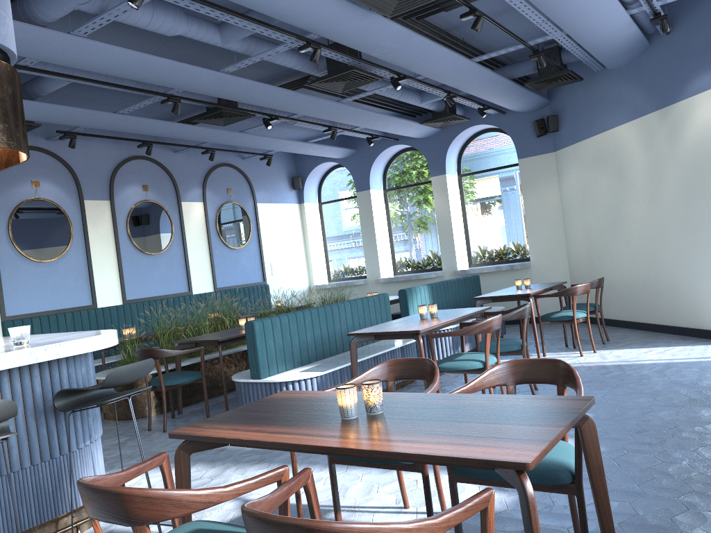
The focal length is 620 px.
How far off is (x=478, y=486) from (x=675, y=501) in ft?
3.22

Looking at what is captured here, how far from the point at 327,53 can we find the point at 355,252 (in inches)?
258

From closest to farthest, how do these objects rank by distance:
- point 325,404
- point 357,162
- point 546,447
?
point 546,447
point 325,404
point 357,162

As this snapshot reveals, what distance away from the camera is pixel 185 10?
5822 mm

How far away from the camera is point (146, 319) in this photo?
9.22 meters

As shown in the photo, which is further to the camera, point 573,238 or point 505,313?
point 573,238

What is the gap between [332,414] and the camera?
2363 millimetres

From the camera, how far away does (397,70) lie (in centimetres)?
850

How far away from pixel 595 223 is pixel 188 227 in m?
6.33

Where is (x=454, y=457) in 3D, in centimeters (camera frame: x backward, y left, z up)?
(-170, -27, -53)

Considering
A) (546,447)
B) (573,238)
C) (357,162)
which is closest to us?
(546,447)

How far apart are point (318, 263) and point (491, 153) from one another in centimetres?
417

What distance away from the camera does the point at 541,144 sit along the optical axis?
32.0 feet

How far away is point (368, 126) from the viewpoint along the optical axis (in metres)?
9.43

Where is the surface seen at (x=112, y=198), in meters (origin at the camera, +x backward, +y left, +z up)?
(-9.02, 3.55, 1.00)

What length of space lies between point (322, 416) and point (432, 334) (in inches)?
98.0

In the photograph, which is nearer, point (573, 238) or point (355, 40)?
point (355, 40)

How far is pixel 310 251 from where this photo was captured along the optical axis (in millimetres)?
12565

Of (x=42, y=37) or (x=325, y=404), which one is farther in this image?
(x=42, y=37)

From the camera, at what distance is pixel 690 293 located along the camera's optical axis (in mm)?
7105

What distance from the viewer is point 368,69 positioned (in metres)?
6.95

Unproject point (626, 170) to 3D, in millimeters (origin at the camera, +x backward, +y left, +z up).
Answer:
(-7970, -3510, 1245)

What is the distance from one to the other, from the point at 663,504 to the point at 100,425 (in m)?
3.15
